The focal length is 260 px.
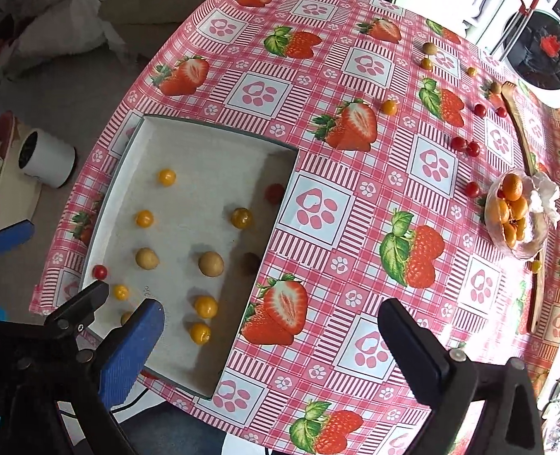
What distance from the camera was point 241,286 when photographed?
0.887 feet

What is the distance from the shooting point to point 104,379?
56mm

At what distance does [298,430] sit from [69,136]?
1.550 metres

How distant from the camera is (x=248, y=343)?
0.867 ft

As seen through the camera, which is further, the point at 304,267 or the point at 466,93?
the point at 466,93

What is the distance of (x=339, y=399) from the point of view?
24.8 cm

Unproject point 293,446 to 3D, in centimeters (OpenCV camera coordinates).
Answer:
(2.0, 27.8, 23.4)

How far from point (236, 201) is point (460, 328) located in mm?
329

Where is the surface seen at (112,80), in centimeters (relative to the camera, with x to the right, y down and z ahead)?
(-90.4, -81.1, 99.8)

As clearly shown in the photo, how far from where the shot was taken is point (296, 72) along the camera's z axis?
0.316m

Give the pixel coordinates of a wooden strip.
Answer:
[524,140]

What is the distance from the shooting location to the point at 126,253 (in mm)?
281

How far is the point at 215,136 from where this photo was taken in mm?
287

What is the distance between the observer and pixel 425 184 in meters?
0.284

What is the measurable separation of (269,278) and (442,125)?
32.3cm

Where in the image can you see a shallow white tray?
(176, 128)

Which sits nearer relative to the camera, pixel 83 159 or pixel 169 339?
pixel 169 339

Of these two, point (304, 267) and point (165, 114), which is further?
point (165, 114)

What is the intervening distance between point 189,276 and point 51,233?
118.2cm
